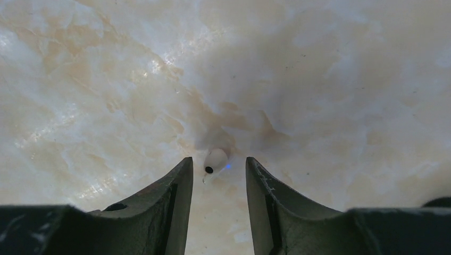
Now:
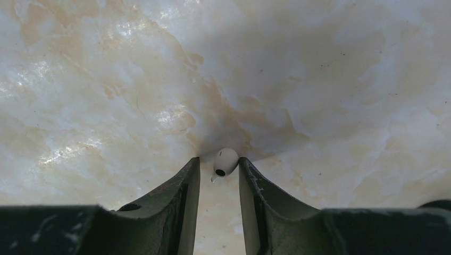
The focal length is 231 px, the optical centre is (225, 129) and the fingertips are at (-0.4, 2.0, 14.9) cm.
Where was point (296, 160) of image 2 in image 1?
[282, 160]
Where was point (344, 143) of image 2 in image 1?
[324, 140]
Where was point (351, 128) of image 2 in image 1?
[328, 125]
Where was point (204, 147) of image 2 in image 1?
[194, 152]
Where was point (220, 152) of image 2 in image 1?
[210, 152]
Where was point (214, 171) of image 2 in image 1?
[204, 171]
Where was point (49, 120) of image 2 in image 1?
[64, 135]
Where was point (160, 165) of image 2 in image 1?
[157, 171]
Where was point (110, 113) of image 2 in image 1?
[112, 125]
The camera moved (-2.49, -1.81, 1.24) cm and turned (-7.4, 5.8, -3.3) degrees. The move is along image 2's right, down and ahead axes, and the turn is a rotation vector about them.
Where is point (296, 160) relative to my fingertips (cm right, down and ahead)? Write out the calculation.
Match in image 1: (282, 160)
Lens distortion: small
With the camera's turn undone = (282, 160) rotated by (7.4, -5.8, 3.3) degrees = (256, 132)
Disparity in x = 256 − 296 = -40 px
Pixels from centre = 256 − 225 = 31 px
Depth = (focal length × move right − pixels from centre × move ahead) ÷ disparity = (231 × (-2.49) − 31 × 1.24) ÷ (-40) = (-575.19 − 38.44) ÷ (-40) = -613.63 ÷ (-40) = 15.3 cm
Right of the camera = (x − centre x) × depth ÷ focal length = (296 − 225) × 15.3 ÷ 231 = 4.7 cm
Down from the camera = (y − centre y) × depth ÷ focal length = (160 − 129) × 15.3 ÷ 231 = 2.1 cm
Offset = (right, down, depth) − fingertips = (4.7, 2.1, 15.3) − (-0.4, 2.0, 14.9) = (5.1, 0.1, 0.4) cm
Between the fingers? no
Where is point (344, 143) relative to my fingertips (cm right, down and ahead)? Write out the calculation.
Match in image 1: (324, 140)
Lens distortion: small
With the camera's turn undone = (324, 140) rotated by (7.4, -5.8, 3.3) degrees = (298, 115)
Disparity in x = 298 − 344 = -46 px
Pixels from centre = 298 − 225 = 73 px
Depth = (focal length × move right − pixels from centre × move ahead) ÷ disparity = (231 × (-2.49) − 73 × 1.24) ÷ (-46) = (-575.19 − 90.52) ÷ (-46) = -665.71 ÷ (-46) = 14.5 cm
Right of the camera = (x − centre x) × depth ÷ focal length = (344 − 225) × 14.5 ÷ 231 = 7.5 cm
Down from the camera = (y − centre y) × depth ÷ focal length = (143 − 129) × 14.5 ÷ 231 = 0.9 cm
Offset = (right, down, depth) − fingertips = (7.5, 0.9, 14.5) − (-0.4, 2.0, 14.9) = (7.9, -1.1, -0.4) cm
Between the fingers? no
